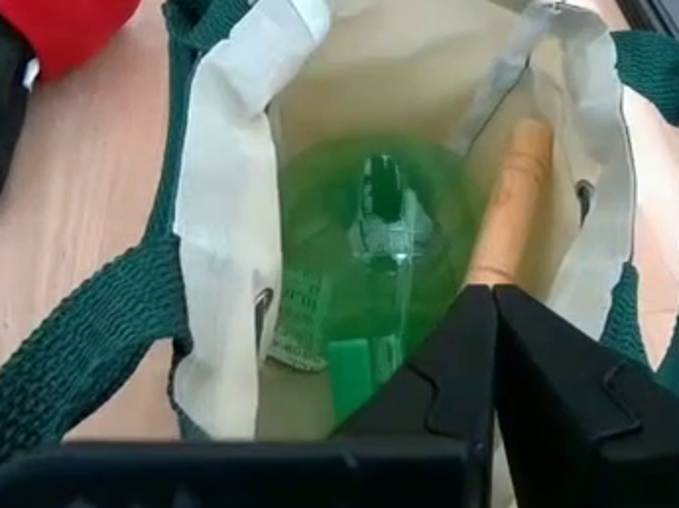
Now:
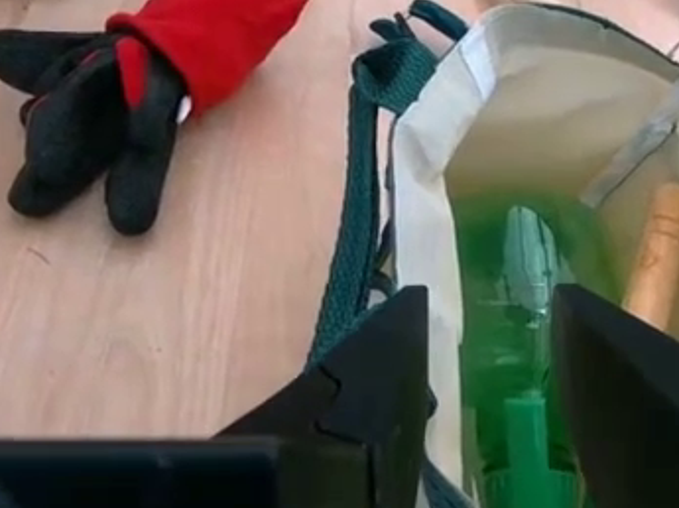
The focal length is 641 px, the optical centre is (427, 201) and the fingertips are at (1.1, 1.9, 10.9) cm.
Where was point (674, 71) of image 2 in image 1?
[516, 1]
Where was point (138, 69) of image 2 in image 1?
out of view
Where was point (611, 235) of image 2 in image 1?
[475, 178]
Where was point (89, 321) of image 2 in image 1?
out of view
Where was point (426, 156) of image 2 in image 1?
[240, 97]
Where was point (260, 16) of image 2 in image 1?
out of view
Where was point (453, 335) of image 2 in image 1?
[263, 277]
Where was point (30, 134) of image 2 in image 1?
out of view
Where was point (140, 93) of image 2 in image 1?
out of view
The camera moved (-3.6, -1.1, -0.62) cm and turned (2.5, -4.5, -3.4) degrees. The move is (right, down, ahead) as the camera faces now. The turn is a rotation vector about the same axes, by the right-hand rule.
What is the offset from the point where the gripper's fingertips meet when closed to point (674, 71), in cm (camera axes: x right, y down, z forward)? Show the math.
Same point in image 1: (516, 1)
Lens distortion: small
Corrected for the turn = (516, 1) rotated by (-2.5, 4.5, 3.4) degrees = (578, 36)
Disparity in x = 578 - 674 = -96 px
Pixels from centre = 578 - 427 = 151 px
Depth = (focal length * move right - pixels from centre * move ahead) / disparity = (641 * (-3.6) - 151 * (-0.62)) / (-96) = (-2307.6 - (-93.62)) / (-96) = -2213.98 / (-96) = 23.1 cm
Right of the camera = (x - centre x) * depth / focal length = (674 - 427) * 23.1 / 641 = 8.9 cm
Down from the camera = (y - centre y) * depth / focal length = (71 - 201) * 23.1 / 641 = -4.7 cm
From the fingertips = (right, down, depth) - fingertips = (8.9, -4.7, 23.1) - (1.1, 1.9, 10.9) = (7.8, -6.6, 12.2) cm
Between the fingers? no
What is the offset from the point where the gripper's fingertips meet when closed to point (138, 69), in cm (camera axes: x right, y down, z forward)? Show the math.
Same point in image 1: out of view, so can't triangulate
Depth ≈ 28.8 cm
Right of the camera = (x - centre x) * depth / focal length = (138 - 427) * 28.8 / 641 = -13.0 cm
Down from the camera = (y - centre y) * depth / focal length = (69 - 201) * 28.8 / 641 = -5.9 cm
From the fingertips = (right, down, depth) - fingertips = (-13.0, -5.9, 28.8) - (1.1, 1.9, 10.9) = (-14.1, -7.8, 17.9) cm
Between the fingers? no
